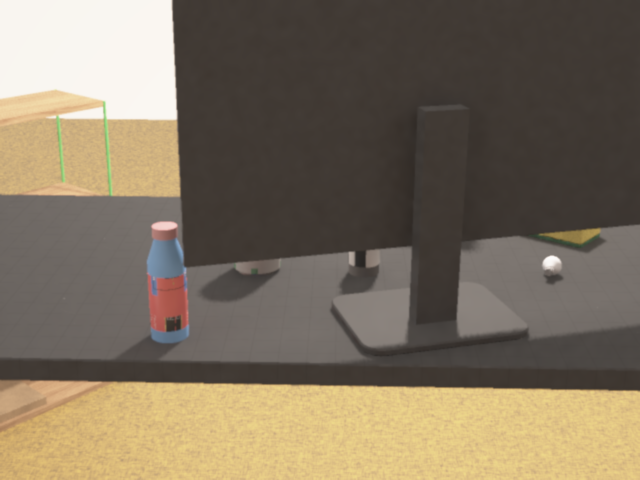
**Which sits closer to the camera, the monitor at pixel (404, 141) or the bulb at pixel (552, 266), in this frame?**
The monitor.

**Which sits closer to the camera, the bottle at pixel (167, 285) or the spot at pixel (56, 107), in this frame?**
The bottle at pixel (167, 285).

**Which sits closer to the camera, the spot at pixel (583, 126) or the spot at pixel (467, 273), in this frame?**
The spot at pixel (583, 126).

**In this picture, how far from the camera is the spot at pixel (305, 153) (cm)? A rough figure will do.**
About 111 cm from the camera.

**Between the bulb at pixel (552, 266) and the monitor at pixel (404, 141), what's the distance (cm)? A rough figure will do.**
Straight line: 36 cm.

**Could you estimate how far the spot at pixel (261, 191) is from the camera (cm)? A rough figure will do.**
Approximately 111 cm.

**Can you tell how far the spot at pixel (269, 322) is from the camera (cm)? A rough figure will do.**
Around 122 cm.

**Guess how far the spot at pixel (565, 88) is from the lens. Give it in cm. A rough figure will do.**
Maybe 117 cm.

